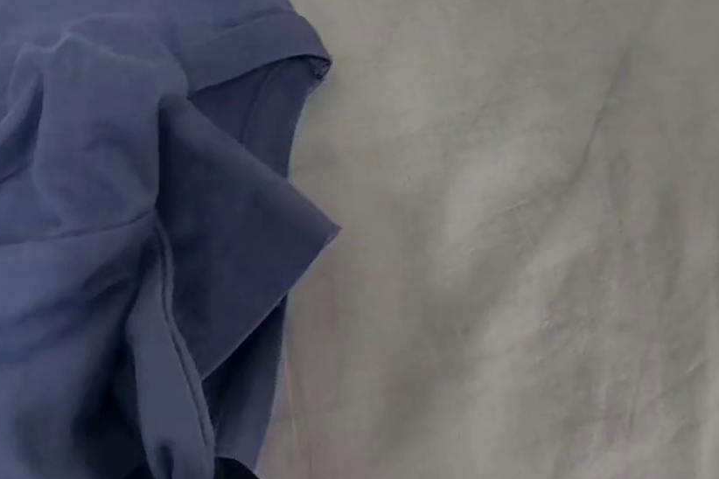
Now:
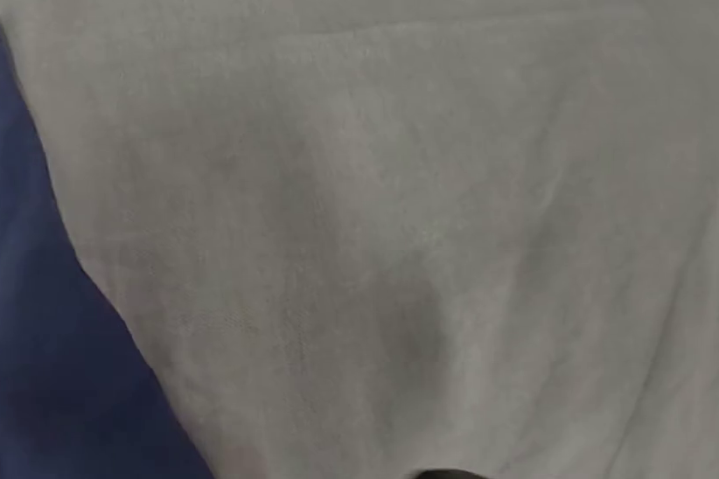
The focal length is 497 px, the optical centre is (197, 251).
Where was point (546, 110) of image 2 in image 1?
out of view
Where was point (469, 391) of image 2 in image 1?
[448, 49]
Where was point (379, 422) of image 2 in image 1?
[379, 54]
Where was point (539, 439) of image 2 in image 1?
[516, 91]
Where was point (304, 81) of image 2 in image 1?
out of view
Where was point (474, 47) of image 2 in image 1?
out of view
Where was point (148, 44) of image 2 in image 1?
out of view
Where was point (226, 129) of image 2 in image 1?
out of view
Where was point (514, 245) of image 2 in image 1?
out of view
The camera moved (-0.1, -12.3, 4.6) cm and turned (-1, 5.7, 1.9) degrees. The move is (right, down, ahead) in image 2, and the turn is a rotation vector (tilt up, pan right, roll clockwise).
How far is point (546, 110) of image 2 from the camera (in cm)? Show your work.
Match in image 1: out of view, so can't triangulate
Estimated depth ≈ 15.7 cm
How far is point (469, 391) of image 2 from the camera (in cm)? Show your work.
Match in image 1: (448, 49)
Lens distortion: too large to triangulate
Estimated depth ≈ 12.6 cm
